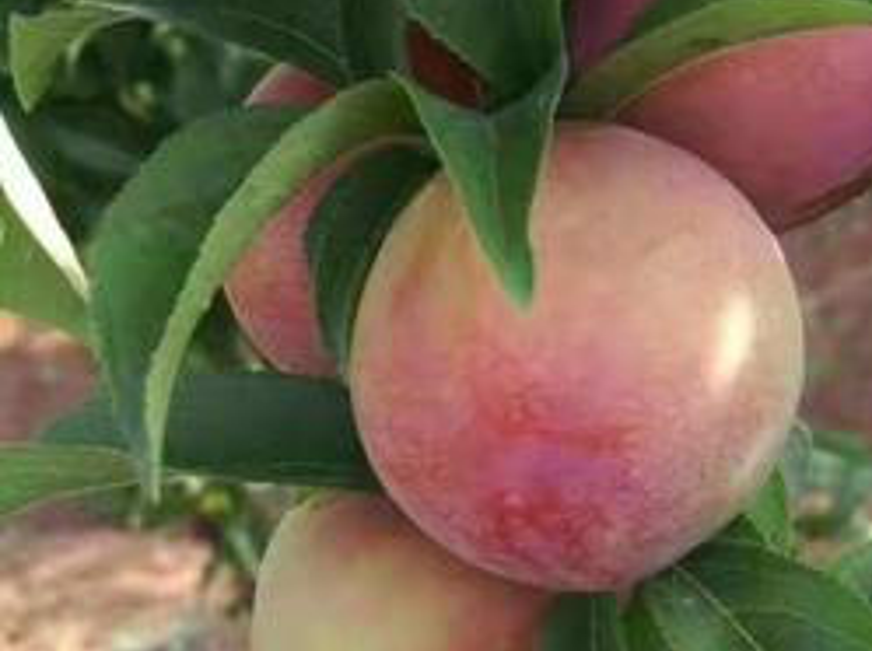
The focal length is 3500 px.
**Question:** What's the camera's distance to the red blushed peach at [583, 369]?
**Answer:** Roughly 43.4 centimeters from the viewpoint.

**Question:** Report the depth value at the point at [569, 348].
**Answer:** Roughly 43.4 centimeters from the viewpoint.

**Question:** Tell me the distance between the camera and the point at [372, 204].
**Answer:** 46.4 centimeters from the camera.

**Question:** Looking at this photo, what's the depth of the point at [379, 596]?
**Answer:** Somewhere near 48.1 centimeters.

